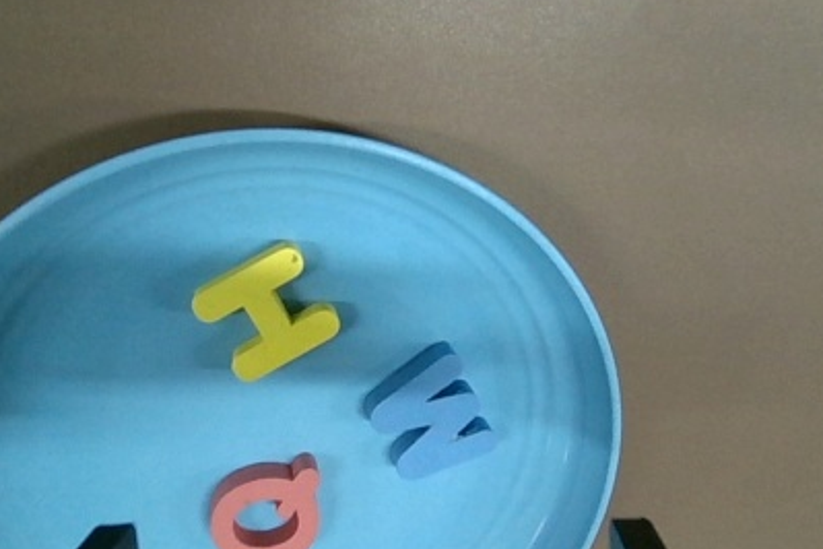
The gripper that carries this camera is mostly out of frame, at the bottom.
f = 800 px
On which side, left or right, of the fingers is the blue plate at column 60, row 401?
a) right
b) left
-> b
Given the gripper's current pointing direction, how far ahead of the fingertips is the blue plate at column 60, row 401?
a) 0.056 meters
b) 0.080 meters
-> a
